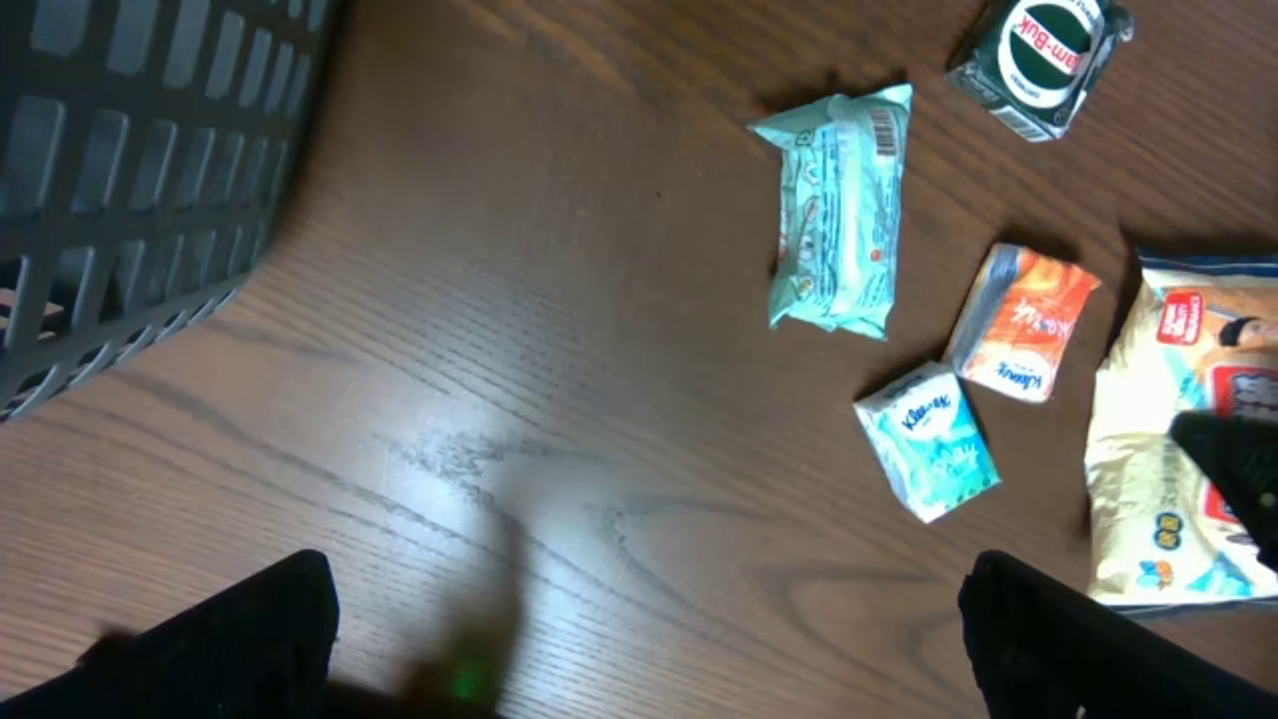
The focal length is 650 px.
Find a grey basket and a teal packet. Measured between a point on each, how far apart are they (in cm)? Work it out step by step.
Grey basket: pixel (156, 88), depth ≈ 16.9 cm
Teal packet: pixel (841, 136), depth ≈ 30.0 cm
Difference across the image ≈ 22.2 cm
Depth difference = 30.0 - 16.9 = 13.1 cm
Distance = sqrt(difference across the image^2 + depth difference^2) = sqrt(22.2^2 + 13.1^2) = 25.8 cm
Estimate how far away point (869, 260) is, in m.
0.315
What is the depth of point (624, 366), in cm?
35.2
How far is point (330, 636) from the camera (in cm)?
9.8
